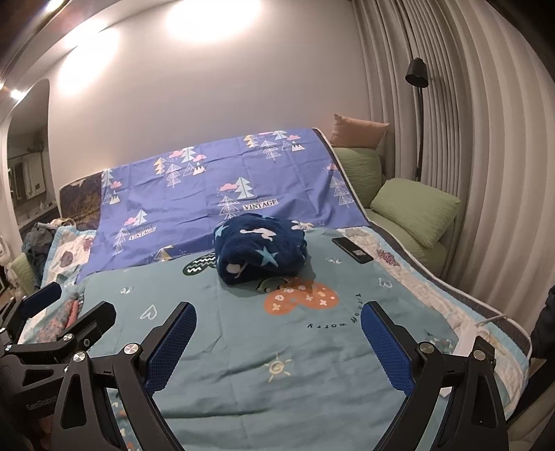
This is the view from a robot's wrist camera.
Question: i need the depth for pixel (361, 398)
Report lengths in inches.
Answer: 8.6

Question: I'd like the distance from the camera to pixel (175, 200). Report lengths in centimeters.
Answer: 103.9

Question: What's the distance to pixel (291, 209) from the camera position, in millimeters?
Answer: 1029

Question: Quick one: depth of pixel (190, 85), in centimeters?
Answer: 109.3

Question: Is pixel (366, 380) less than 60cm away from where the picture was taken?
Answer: yes

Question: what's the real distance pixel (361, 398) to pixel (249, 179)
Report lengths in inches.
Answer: 43.4

